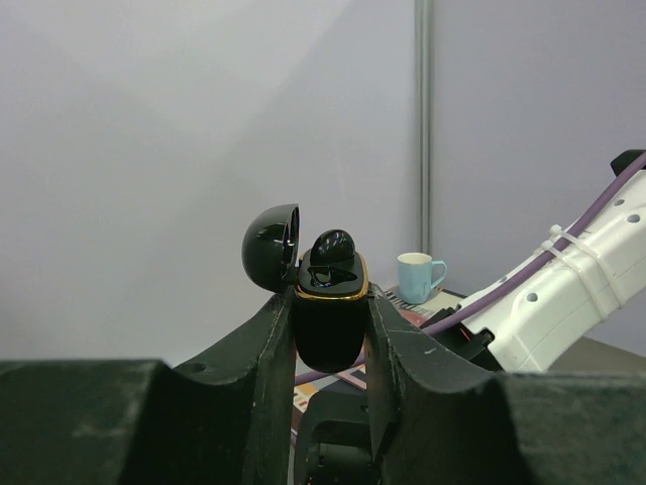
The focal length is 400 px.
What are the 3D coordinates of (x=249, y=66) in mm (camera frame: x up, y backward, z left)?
(340, -755, 151)

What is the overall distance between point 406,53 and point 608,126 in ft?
1.623

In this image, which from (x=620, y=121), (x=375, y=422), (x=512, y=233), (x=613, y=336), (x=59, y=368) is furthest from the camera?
(x=512, y=233)

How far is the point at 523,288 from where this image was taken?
27.8 cm

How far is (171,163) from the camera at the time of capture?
702mm

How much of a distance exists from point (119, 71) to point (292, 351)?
2.228 feet

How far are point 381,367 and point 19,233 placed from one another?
2.281 ft

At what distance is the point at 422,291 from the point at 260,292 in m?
0.386

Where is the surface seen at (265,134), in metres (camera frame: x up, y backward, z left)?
(0.220, -0.803, 0.127)

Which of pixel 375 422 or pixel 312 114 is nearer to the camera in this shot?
pixel 375 422

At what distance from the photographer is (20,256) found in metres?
0.596

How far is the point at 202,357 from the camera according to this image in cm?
8.3

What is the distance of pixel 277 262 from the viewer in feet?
0.386

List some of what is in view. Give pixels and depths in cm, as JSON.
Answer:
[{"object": "open charging case", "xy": [328, 323], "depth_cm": 12.3}]

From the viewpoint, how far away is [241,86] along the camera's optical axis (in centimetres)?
75.3

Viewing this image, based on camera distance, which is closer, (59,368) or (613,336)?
(59,368)

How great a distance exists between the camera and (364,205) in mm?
997

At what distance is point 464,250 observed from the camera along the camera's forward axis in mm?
1044
